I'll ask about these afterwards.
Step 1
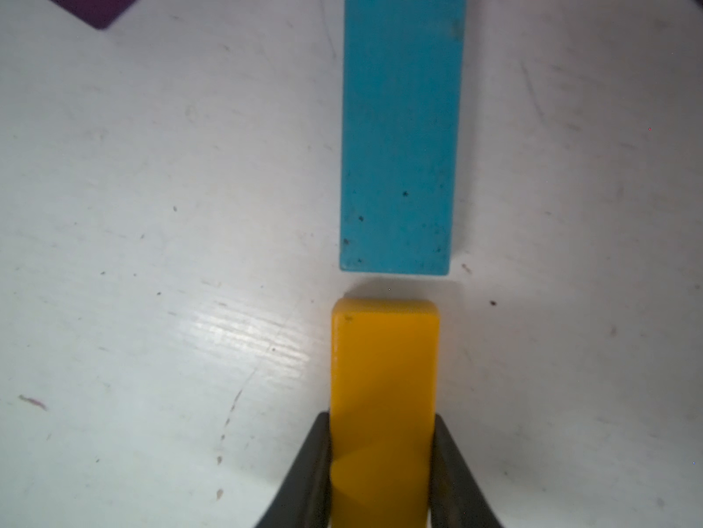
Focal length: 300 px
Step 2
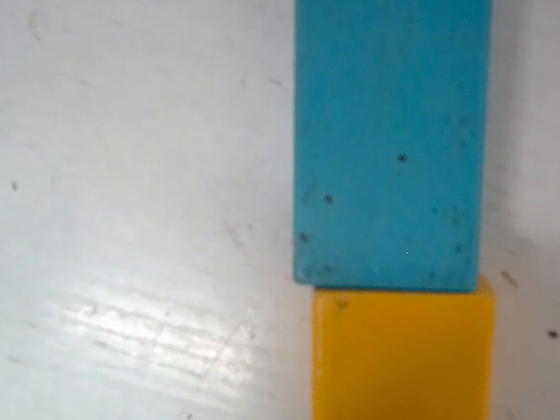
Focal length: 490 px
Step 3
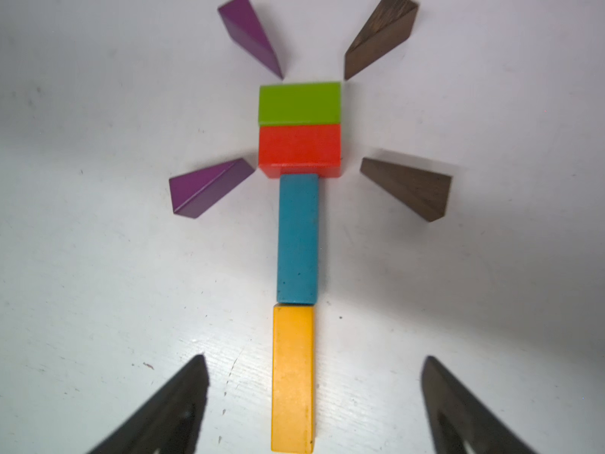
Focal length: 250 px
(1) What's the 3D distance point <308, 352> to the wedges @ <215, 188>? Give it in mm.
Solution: 133
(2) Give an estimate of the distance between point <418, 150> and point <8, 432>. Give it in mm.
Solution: 401
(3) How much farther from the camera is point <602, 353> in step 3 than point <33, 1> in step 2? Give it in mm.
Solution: 76
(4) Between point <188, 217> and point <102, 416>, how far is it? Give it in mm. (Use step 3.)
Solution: 165
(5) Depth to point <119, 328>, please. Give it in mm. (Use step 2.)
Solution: 101
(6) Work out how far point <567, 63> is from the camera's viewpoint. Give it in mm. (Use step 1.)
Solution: 79
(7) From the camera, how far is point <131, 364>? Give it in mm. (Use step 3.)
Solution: 210
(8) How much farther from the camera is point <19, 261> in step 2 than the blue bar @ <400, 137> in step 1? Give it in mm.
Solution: 28
